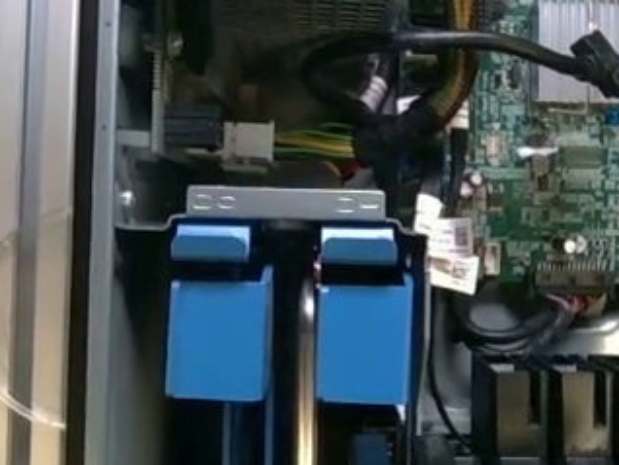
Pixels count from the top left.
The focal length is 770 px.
distance from camera to the disk at [364, 323]? Measure in metres. Digits only. 0.173
distance from camera to the surface at [137, 285]? Measure in metres. Digits only. 0.177
distance from camera to the surface at [407, 355]? Measure in metres. Digits only. 0.173
distance from camera to the surface at [211, 321]? Measure in metres. Digits only. 0.173
distance from camera to the surface at [176, 255]? Measure in metres. Digits only. 0.167
distance from camera to the surface at [49, 72]? Measure in metres. Digits only. 0.335
What's the distance to the surface at [30, 109] from the camera position? Measure in metres. Digits only. 0.336
How much distance separates the camera from the surface at [401, 211]? Measure in metres. Digits only. 0.262
